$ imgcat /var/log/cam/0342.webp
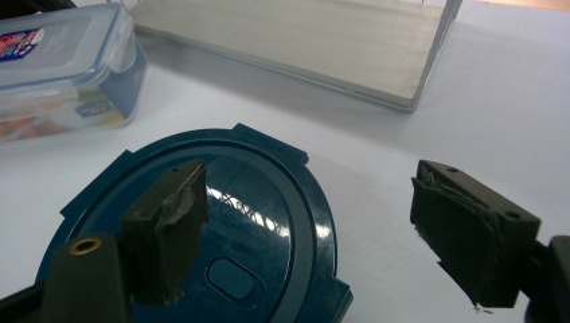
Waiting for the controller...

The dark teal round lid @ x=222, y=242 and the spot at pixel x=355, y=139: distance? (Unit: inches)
Just about 6.2 inches.
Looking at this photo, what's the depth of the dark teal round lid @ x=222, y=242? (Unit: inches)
Maybe 5.5 inches.
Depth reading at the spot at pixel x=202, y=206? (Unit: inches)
Approximately 3.7 inches.
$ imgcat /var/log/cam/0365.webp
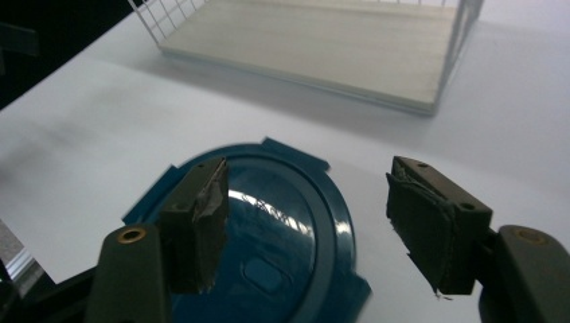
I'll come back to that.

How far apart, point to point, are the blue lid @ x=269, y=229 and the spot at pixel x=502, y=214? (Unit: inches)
The distance is about 6.7 inches.
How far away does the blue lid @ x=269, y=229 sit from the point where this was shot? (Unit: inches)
The camera is 6.5 inches from the blue lid @ x=269, y=229.
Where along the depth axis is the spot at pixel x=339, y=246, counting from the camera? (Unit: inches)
Approximately 5.9 inches.
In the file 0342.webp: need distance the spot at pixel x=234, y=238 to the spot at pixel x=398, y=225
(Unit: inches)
Looks like 4.9 inches.
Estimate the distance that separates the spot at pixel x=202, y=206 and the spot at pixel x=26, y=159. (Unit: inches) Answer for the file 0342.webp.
Roughly 11.5 inches in a straight line.
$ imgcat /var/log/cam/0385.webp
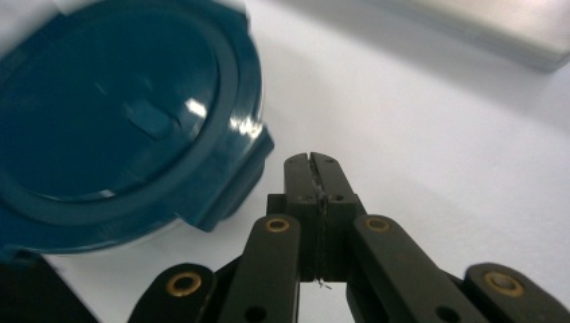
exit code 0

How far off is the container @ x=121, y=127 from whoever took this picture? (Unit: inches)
Maybe 4.8 inches.
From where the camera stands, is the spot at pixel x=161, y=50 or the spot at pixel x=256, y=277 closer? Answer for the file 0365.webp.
The spot at pixel x=256, y=277 sits closer.
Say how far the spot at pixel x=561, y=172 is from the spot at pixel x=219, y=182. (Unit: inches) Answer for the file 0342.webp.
My estimate is 9.8 inches.
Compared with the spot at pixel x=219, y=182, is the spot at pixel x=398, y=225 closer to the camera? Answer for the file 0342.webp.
No.
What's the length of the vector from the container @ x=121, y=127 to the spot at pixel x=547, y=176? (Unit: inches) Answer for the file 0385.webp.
Just about 9.2 inches.
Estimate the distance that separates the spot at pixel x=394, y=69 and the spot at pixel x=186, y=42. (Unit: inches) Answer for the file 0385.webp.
Looks like 5.8 inches.
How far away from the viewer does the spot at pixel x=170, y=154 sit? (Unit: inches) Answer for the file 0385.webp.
It's about 4.9 inches away.
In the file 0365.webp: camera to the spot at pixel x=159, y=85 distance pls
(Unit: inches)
Roughly 15.7 inches from the viewpoint.
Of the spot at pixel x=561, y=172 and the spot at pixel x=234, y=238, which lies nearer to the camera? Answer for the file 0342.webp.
I'd say the spot at pixel x=234, y=238.
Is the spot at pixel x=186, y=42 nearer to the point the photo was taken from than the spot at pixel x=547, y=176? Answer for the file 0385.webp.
Yes.
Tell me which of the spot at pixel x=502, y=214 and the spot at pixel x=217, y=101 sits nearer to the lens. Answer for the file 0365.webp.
The spot at pixel x=502, y=214, I think.
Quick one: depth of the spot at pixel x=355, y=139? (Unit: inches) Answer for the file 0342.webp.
Close to 10.0 inches.
